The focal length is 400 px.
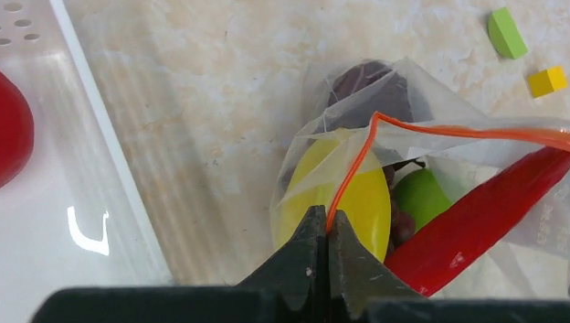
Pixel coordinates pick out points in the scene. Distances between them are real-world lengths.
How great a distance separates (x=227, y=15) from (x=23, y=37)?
0.446 feet

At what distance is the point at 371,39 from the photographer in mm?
356

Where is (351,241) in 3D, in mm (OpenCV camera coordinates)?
(18, 22, 106)

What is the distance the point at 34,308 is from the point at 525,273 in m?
0.41

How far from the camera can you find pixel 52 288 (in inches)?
10.02

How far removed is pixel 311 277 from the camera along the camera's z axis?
0.270ft

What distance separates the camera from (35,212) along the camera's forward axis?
25.8 centimetres

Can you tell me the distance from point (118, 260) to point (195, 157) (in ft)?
0.28

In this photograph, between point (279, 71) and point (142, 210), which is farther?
point (279, 71)

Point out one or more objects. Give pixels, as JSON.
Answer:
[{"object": "red chili", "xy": [480, 219]}, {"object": "orange-red zipper", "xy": [499, 134]}]

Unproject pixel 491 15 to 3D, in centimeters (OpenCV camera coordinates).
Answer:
(21.4, -15.2, 38.9)

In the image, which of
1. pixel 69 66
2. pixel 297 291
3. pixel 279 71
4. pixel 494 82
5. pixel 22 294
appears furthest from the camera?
pixel 494 82

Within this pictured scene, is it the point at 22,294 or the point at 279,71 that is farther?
the point at 279,71

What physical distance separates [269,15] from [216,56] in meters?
0.06

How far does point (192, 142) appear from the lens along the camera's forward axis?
0.29 meters

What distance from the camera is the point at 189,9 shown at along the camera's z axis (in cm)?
31.0

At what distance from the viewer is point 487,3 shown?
40.9cm

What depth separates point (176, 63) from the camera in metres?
0.30
